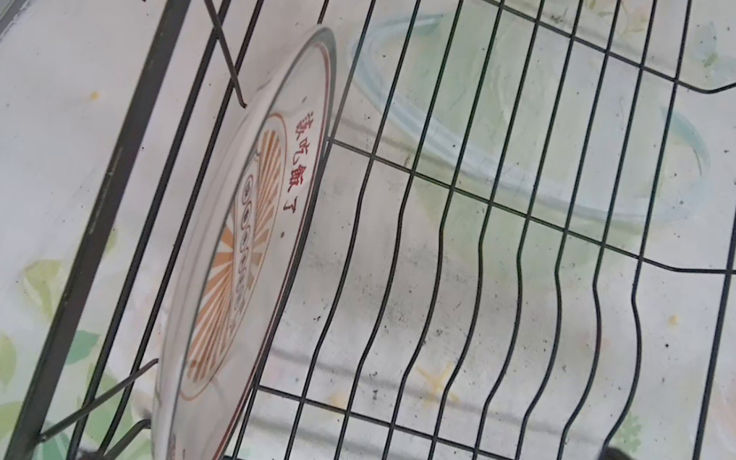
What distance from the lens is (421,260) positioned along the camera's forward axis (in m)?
0.30

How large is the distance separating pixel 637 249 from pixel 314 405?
23.8 centimetres

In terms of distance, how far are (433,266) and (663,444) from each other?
0.656 ft

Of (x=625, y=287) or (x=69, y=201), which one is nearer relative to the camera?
(x=69, y=201)

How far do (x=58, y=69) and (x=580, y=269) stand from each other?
339 millimetres

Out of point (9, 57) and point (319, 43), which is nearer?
point (319, 43)

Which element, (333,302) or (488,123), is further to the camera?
(488,123)

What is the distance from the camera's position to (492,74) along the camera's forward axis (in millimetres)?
319

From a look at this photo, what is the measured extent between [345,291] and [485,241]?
9.4cm

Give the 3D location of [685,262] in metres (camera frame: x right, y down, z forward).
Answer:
(0.224, 0.020, 0.353)

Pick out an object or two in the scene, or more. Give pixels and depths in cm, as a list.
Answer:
- dish rack (504,176): 31.9 cm

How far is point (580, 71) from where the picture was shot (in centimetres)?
33.6

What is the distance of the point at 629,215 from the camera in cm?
34.2

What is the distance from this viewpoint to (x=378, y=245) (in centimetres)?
30.0

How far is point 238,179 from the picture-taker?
0.12 metres

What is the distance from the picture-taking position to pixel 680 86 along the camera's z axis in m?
0.36

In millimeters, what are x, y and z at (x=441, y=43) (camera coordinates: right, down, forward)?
(47, -114, 313)

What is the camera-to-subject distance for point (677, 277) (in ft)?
1.15
